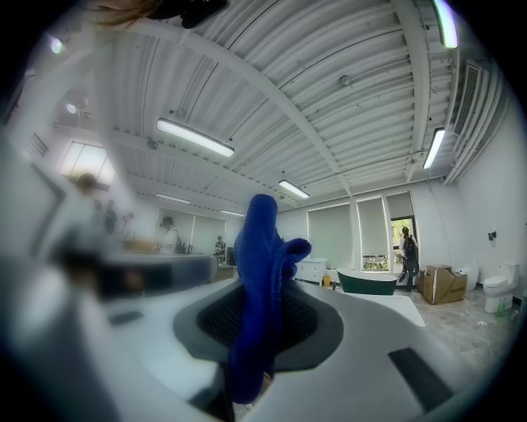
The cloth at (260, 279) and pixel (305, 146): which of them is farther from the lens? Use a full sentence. Out of the cloth at (260, 279) and pixel (305, 146), the one further from the camera is pixel (305, 146).
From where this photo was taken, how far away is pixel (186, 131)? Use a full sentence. Pixel (186, 131) lies at roughly 130.3 centimetres from the camera.
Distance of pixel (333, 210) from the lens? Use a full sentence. Pixel (333, 210) sits 381.2 centimetres from the camera.
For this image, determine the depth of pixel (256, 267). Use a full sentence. Judging by eye, pixel (256, 267) is 8.8 centimetres from the camera.
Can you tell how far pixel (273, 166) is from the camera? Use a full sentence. The camera is separated from pixel (273, 166) by 262.8 centimetres.
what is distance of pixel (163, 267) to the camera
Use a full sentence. The range from the camera to pixel (163, 267) is 7.1 centimetres.
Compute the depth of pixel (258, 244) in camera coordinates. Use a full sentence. The distance from the camera to pixel (258, 244) is 9.7 centimetres.
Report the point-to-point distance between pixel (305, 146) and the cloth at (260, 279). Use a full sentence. The Euclidean distance from pixel (305, 146) to the cloth at (260, 279) measures 246.5 centimetres.
